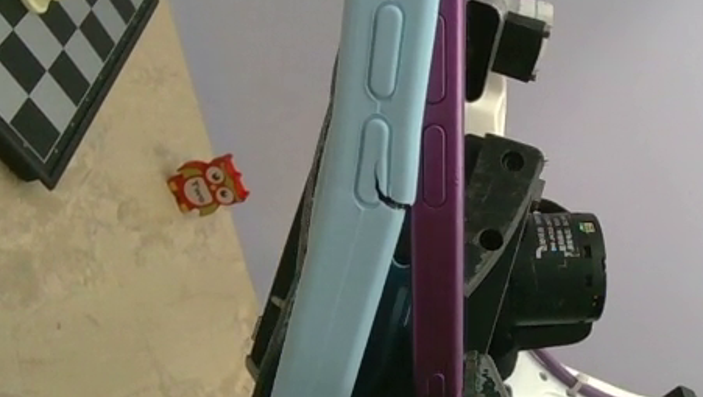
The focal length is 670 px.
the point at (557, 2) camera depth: 29.6 inches
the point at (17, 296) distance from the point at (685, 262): 25.6 inches
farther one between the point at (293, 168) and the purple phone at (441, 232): the point at (293, 168)
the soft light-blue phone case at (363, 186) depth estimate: 3.5 inches
